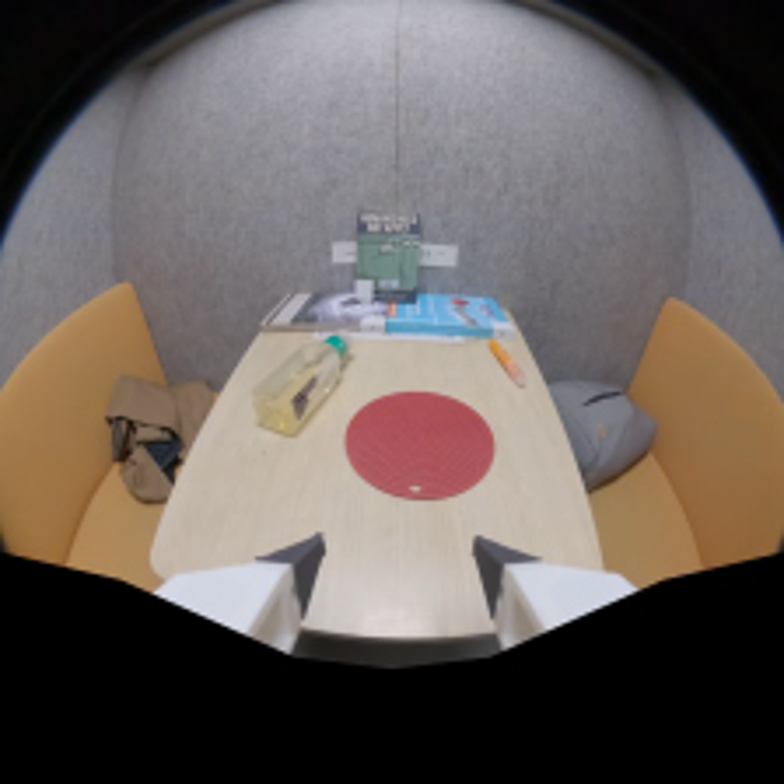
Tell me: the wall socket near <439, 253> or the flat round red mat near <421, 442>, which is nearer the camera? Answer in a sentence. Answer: In the comparison between the wall socket near <439, 253> and the flat round red mat near <421, 442>, the closer to the camera is the flat round red mat.
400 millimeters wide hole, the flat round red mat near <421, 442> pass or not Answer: Yes
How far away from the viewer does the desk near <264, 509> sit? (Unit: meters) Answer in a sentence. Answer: Looking through the camera, the desk near <264, 509> is about 0.271 meters away.
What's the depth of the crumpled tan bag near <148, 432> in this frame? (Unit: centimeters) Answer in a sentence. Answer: The crumpled tan bag near <148, 432> sits 59.7 centimeters from the camera.
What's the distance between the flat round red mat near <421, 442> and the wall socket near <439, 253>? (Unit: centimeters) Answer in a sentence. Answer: Going straight from the flat round red mat near <421, 442> to the wall socket near <439, 253> covers 49.7 centimeters.
